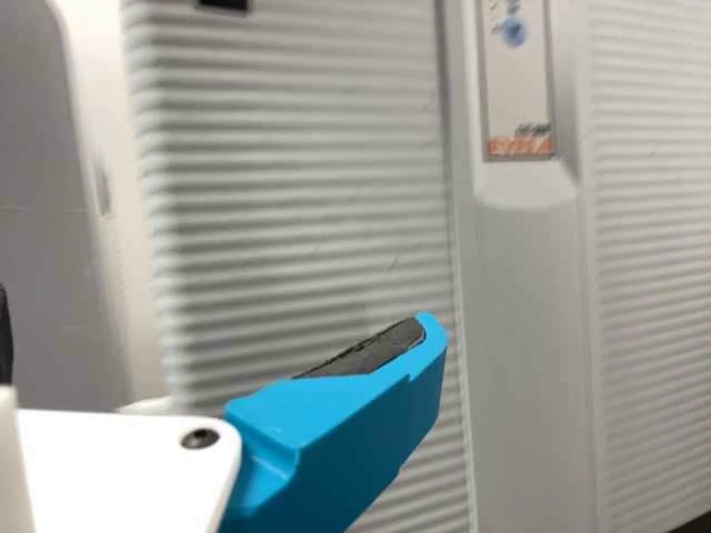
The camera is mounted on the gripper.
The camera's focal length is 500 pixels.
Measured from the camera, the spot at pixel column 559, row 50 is 171 mm away.
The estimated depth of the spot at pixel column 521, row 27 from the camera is 167 mm.
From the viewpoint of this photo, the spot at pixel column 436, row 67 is 160 mm away.
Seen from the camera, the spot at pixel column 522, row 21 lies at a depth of 167 mm.
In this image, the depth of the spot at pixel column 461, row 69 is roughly 162 mm.
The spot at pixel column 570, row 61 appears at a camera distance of 172 mm.
